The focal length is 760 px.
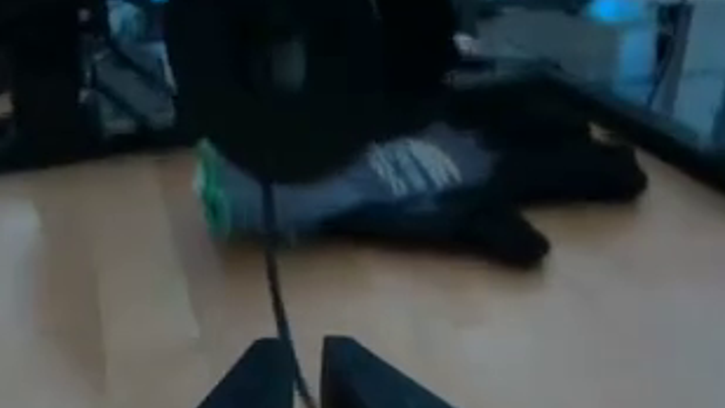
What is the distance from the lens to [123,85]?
0.531 metres

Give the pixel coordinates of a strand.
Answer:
(275, 294)

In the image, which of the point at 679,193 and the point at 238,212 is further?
the point at 679,193

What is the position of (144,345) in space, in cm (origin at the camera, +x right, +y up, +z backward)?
(-9.6, -6.2, -32.2)

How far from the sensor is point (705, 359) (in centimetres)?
32.4

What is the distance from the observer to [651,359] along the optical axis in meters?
0.323

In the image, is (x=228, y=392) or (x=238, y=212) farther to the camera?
(x=238, y=212)

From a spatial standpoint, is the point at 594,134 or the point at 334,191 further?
the point at 594,134

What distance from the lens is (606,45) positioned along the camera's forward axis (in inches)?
134.56

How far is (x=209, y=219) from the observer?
1.293ft

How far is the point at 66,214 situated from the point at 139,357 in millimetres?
160

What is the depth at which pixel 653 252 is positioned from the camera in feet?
1.318

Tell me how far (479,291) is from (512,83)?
271 mm

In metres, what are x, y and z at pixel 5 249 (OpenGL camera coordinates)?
(-0.199, -0.025, -0.398)

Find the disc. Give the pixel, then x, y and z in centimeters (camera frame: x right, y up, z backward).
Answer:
(331, 15), at (-0.9, 4.7, -19.4)

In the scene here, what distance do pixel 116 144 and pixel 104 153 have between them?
11 millimetres

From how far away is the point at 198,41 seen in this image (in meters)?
0.207

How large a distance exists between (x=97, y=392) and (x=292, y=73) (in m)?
0.169

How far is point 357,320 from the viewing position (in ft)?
1.128
